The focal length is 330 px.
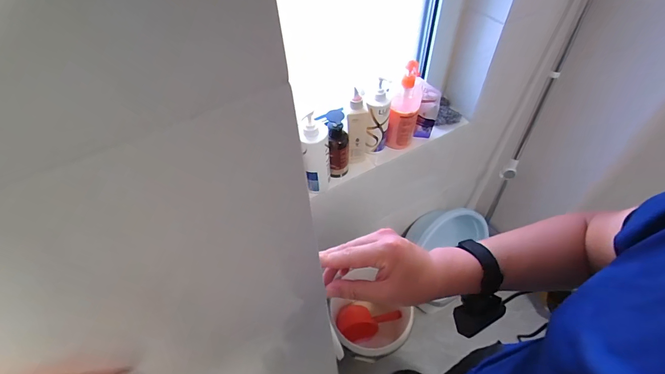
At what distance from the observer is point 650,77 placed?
95.8 cm

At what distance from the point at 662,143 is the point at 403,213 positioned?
2.823 feet

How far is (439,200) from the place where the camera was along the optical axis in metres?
1.381

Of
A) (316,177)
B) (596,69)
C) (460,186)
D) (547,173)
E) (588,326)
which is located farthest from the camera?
(460,186)

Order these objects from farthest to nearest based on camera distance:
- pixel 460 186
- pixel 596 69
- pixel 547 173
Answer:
pixel 460 186
pixel 547 173
pixel 596 69

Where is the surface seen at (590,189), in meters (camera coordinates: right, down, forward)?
(0.928, 0.010, 1.186)

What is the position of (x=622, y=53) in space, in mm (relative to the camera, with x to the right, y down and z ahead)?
(795, -366, 905)

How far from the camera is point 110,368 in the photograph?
233 millimetres

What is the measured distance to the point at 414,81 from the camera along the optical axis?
0.825 metres

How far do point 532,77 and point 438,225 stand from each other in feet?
1.840

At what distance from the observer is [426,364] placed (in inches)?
54.07

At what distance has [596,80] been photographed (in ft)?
3.111

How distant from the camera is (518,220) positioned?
4.237ft

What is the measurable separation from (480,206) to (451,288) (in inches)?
44.97

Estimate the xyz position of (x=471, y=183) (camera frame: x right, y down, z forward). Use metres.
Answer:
(0.558, -0.015, 1.330)

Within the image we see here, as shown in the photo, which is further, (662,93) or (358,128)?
(662,93)

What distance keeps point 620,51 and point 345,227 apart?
3.403 ft

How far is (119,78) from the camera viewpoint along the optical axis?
5.62 inches

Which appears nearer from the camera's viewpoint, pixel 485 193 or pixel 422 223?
pixel 422 223

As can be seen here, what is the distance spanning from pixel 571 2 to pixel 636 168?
0.651m

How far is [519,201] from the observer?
124.1 cm

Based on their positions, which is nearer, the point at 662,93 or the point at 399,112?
the point at 399,112

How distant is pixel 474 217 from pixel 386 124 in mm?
600
